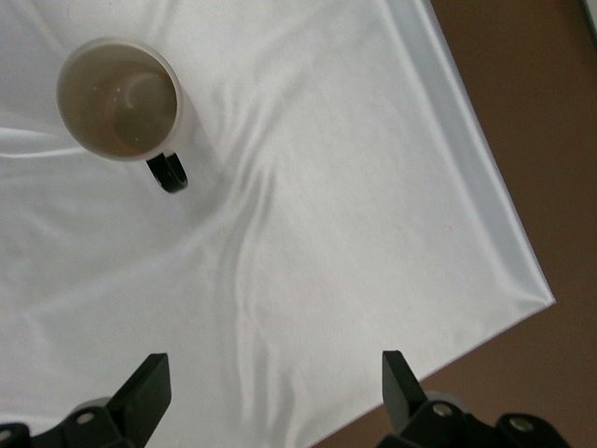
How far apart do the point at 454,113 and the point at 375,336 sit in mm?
270

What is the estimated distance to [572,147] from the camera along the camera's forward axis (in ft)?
1.403

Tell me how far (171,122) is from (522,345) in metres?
0.495

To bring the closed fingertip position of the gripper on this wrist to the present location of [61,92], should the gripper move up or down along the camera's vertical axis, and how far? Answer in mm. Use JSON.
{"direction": "up", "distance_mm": 158}

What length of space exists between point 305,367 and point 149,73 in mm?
355

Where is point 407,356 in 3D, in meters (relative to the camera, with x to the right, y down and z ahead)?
(0.129, 0.158, 0.435)

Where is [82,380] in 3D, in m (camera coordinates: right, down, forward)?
(-0.237, 0.168, 0.389)

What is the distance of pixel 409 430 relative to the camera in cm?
9.4

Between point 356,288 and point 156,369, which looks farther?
point 356,288

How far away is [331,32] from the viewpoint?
1.216 feet

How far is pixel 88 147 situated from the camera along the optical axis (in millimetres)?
281

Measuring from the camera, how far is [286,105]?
0.376 meters

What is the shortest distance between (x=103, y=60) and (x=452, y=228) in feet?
1.270

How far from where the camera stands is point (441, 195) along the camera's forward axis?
1.353 feet

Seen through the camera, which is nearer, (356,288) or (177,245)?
(177,245)

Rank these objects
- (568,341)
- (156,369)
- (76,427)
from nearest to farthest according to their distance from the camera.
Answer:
(76,427) → (156,369) → (568,341)

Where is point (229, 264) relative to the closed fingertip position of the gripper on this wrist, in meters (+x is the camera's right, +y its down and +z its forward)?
(-0.067, -0.017, 0.228)

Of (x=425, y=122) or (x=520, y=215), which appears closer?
(x=425, y=122)

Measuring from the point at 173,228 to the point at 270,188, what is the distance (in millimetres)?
110

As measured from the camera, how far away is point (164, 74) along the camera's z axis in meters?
0.348

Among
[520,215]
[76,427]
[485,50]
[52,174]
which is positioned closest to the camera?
[76,427]

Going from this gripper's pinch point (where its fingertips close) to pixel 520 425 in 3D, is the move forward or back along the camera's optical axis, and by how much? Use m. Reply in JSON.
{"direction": "back", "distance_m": 0.070}

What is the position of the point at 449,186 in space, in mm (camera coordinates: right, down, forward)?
(170, -45, 412)

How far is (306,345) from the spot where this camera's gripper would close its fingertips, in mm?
266

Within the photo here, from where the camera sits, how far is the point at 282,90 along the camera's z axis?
0.373 metres

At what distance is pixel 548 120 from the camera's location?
41.9 centimetres

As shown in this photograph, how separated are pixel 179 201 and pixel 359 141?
202mm
